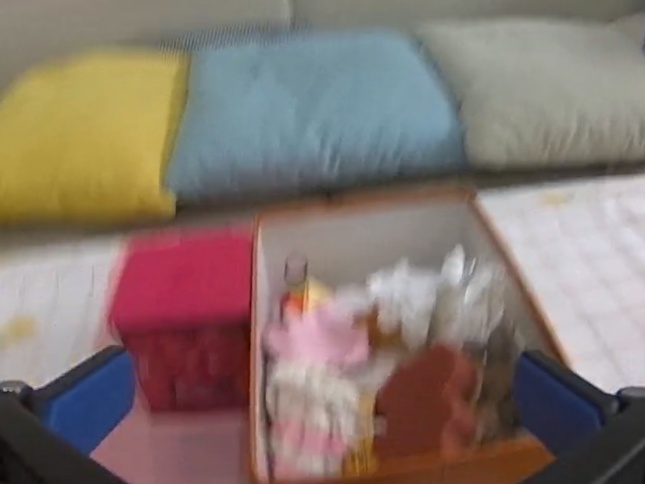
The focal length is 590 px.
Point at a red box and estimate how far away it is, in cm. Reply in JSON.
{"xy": [179, 310], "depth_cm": 44.8}
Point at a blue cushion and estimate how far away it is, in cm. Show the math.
Location: (305, 112)
Edge pixels: (180, 129), (447, 93)
Apparent size = √((447 − 180)² + (129 − 93)²) = 269 px
True size ≈ 39.6 cm
Distance = focal length × true size ÷ apparent size = 590 × 39.6 ÷ 269 = 86.9 cm
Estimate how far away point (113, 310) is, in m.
0.451
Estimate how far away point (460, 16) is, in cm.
136.8
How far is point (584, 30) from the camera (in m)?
1.008
